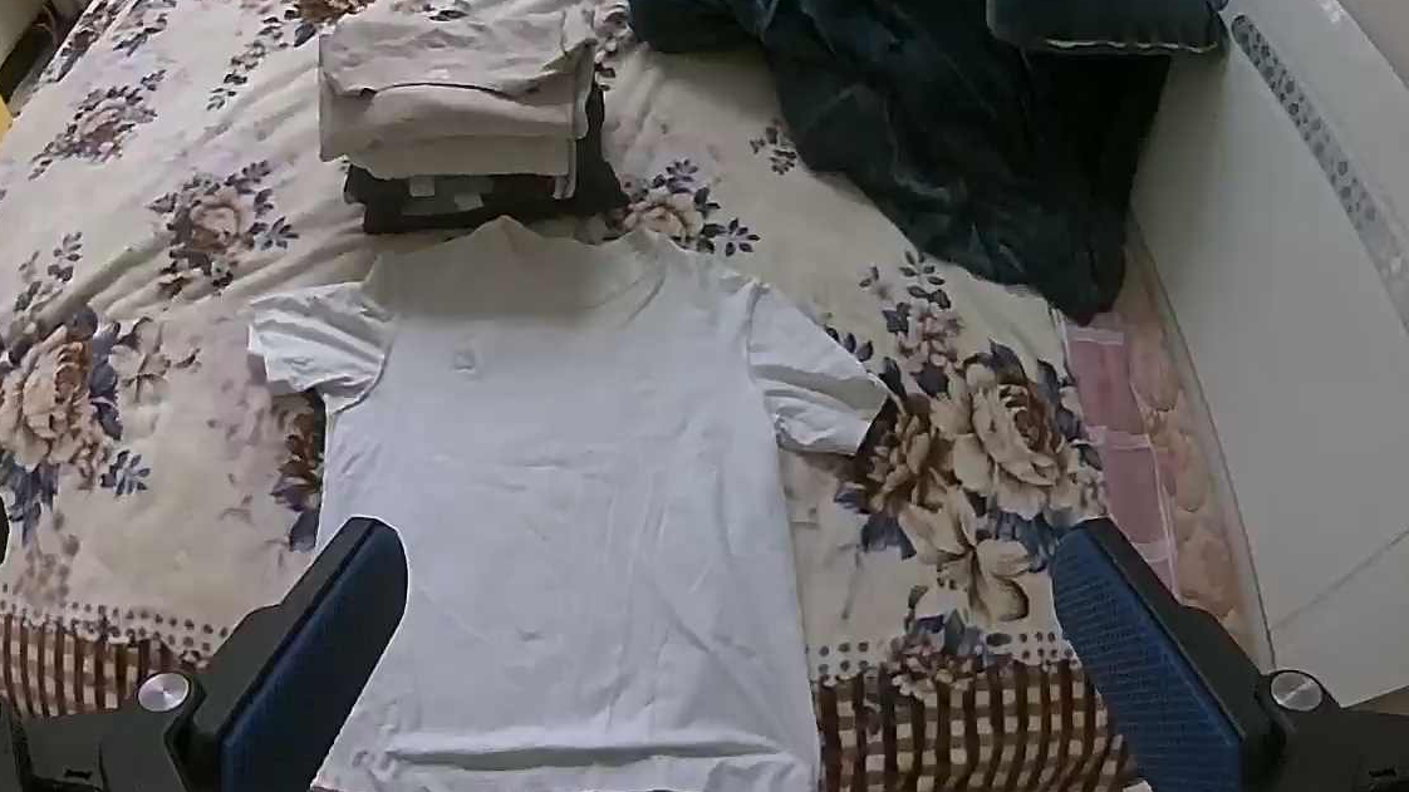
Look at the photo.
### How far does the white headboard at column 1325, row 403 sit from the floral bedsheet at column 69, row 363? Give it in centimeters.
I get 145.4 cm.

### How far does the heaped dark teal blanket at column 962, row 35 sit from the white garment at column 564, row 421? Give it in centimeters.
I get 69.2 cm.

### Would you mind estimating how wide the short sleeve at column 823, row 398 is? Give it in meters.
Around 0.108 m, I'd say.

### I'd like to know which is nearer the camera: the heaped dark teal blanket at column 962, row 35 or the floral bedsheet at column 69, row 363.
The floral bedsheet, I think.

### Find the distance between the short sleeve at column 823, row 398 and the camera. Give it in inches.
Somewhere near 32.1 in.

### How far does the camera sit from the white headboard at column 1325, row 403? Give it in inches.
The depth is 26.4 in.

